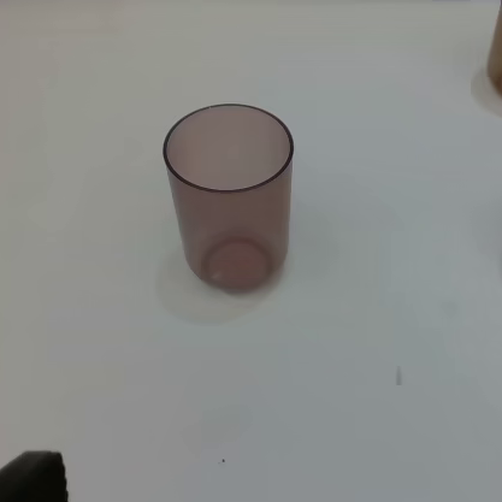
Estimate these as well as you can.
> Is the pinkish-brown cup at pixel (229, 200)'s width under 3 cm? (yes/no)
No.
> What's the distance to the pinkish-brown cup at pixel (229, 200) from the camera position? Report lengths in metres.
About 0.393 m.
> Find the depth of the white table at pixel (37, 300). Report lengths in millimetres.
About 462 mm.
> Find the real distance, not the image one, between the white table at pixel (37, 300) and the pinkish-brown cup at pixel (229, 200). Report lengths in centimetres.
About 15.2 cm.
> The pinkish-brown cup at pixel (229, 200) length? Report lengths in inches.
About 4.5 in.
